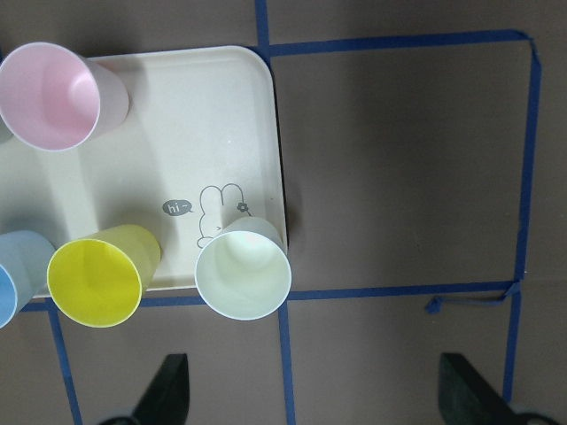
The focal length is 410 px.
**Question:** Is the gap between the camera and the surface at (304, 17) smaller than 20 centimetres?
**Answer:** No

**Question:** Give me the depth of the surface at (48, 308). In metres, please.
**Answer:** 0.427 metres

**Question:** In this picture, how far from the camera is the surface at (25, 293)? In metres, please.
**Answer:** 0.347 metres

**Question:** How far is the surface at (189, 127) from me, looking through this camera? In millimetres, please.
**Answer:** 379 millimetres

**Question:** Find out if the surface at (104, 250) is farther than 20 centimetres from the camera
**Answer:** Yes

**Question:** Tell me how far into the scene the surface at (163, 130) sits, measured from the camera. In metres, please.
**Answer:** 0.380 metres

